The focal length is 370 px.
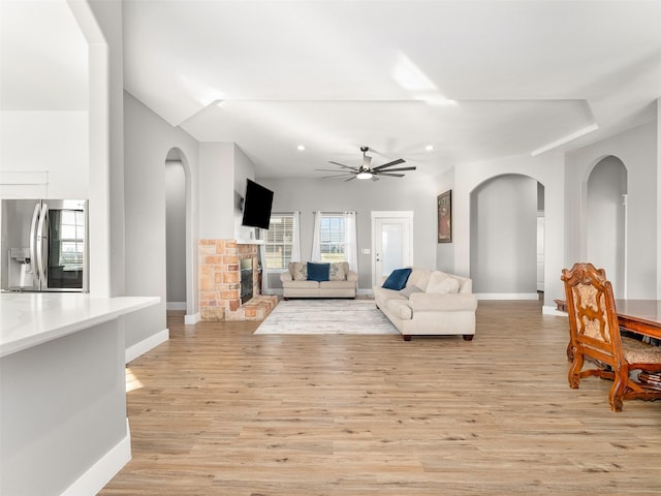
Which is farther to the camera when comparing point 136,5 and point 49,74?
point 49,74

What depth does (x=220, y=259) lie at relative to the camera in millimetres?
5773

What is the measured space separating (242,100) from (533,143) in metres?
4.67

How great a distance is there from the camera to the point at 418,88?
358 centimetres

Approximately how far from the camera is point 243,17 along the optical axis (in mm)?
2549

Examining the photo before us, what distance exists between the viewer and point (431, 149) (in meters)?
6.37

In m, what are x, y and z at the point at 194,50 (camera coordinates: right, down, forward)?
(-1.10, -1.60, 2.96)

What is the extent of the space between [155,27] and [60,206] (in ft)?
6.47

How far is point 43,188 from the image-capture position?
4004 mm

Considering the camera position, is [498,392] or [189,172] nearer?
[498,392]

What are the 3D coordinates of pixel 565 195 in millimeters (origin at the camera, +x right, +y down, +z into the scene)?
(3959, -879, 6160)

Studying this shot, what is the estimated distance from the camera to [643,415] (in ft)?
8.49

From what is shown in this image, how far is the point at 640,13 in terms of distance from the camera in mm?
2514

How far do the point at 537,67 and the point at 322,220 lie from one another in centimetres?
629

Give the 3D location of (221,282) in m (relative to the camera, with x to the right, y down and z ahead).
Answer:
(-1.72, 0.55, 5.77)

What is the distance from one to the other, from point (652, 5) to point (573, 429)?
285cm

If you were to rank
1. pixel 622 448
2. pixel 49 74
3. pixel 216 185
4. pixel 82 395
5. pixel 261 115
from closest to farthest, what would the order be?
pixel 82 395
pixel 622 448
pixel 49 74
pixel 261 115
pixel 216 185

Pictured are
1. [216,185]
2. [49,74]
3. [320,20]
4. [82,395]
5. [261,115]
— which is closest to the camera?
[82,395]

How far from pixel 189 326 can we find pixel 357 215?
16.5 ft

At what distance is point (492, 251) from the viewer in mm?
8062

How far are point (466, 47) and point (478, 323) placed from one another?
406 cm

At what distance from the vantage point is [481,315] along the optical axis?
626 cm
